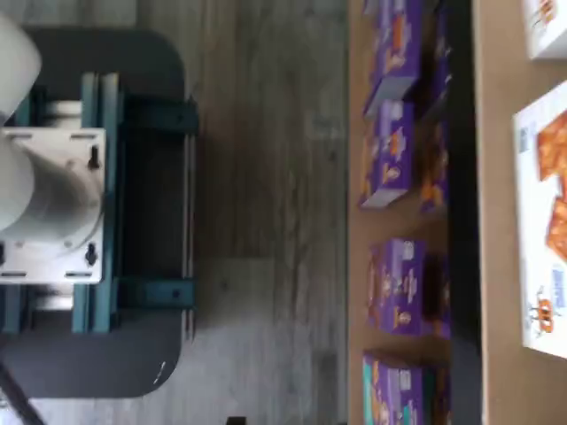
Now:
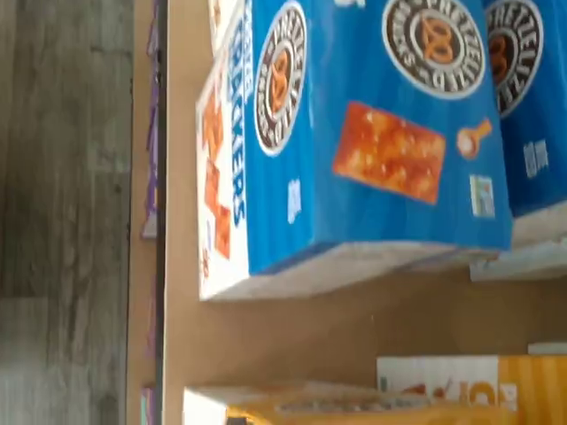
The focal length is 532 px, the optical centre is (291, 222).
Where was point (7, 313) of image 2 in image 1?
[240, 274]
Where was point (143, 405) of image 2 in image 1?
[367, 373]
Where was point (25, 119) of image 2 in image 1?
[248, 91]
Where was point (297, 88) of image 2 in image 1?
out of view
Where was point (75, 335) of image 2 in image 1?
[298, 296]
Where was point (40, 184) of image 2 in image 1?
[263, 153]
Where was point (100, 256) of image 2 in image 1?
[318, 222]
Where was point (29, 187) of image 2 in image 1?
[254, 156]
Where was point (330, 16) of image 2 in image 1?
out of view
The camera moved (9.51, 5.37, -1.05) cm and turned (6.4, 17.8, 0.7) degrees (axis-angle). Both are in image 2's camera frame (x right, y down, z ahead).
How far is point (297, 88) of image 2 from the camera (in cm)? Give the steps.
In image 1: out of view, so can't triangulate
Depth by eye ≈ 18.4 cm
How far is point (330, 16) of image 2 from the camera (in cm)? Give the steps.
In image 1: out of view, so can't triangulate
Depth by eye ≈ 17.2 cm
